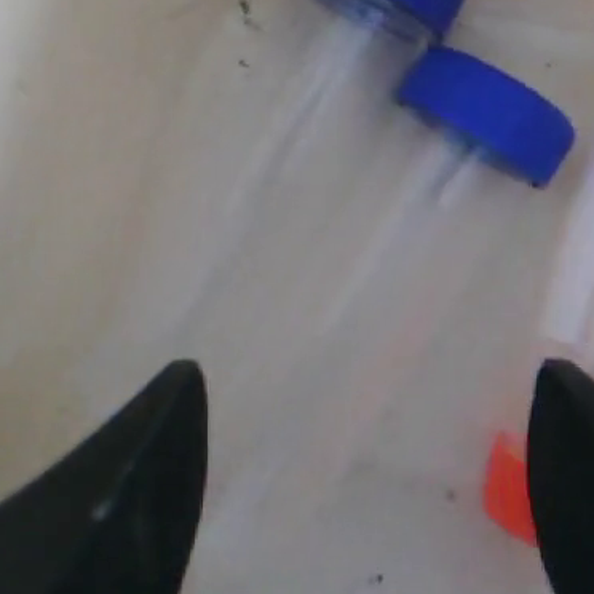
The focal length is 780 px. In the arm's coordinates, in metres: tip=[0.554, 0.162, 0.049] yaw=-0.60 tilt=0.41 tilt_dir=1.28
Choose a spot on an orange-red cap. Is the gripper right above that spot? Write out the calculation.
Orange-red cap: at (508, 489)
Spot straight below the gripper: (395, 367)
Error right in the picture ~ 0.023 m
Error up in the picture ~ -0.023 m
Picture right, in the arm's axes = (cos(yaw), sin(yaw)) = (cos(-0.60), sin(-0.60)) = (0.825, -0.565)
Picture up, in the arm's axes = (-sin(yaw), cos(yaw)) = (0.565, 0.825)
Move = error right * picture right + error up * picture up = 0.023 * (0.825, -0.565) + (-0.023) * (0.565, 0.825) = (0.006, -0.032) m
Target = tip + move = (0.554, 0.162) + (0.006, -0.032) = (0.560, 0.130) m
Length of the move = sqrt(0.006**2 + (-0.032)**2) = 0.033 m
Lined up (within 0.02 m)? 0.033 >= 0.02, so no
